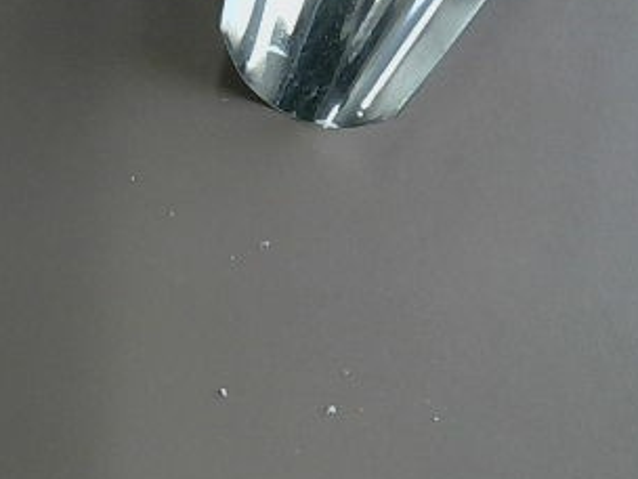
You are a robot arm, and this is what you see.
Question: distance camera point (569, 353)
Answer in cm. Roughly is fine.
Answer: 36 centimeters

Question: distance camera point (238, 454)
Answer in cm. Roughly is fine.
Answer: 35 centimeters

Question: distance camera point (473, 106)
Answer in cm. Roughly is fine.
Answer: 36 centimeters

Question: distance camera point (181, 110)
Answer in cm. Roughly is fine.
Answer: 35 centimeters

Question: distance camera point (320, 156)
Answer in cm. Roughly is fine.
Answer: 35 centimeters

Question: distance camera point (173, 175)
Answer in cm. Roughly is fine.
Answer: 35 centimeters

